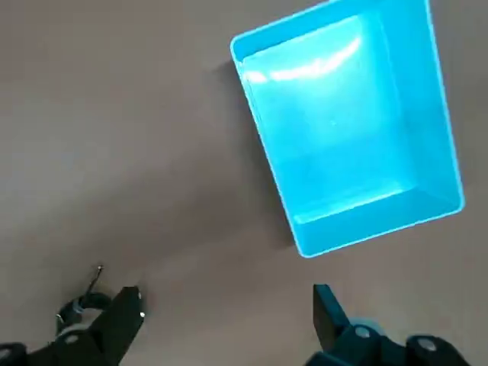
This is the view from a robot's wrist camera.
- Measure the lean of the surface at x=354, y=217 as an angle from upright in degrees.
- approx. 6 deg
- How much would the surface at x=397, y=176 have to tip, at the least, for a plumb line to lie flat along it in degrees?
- approx. 89 deg
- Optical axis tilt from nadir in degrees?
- approx. 15 deg
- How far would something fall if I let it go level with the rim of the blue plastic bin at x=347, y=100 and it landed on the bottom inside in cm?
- approx. 9.2 centimeters
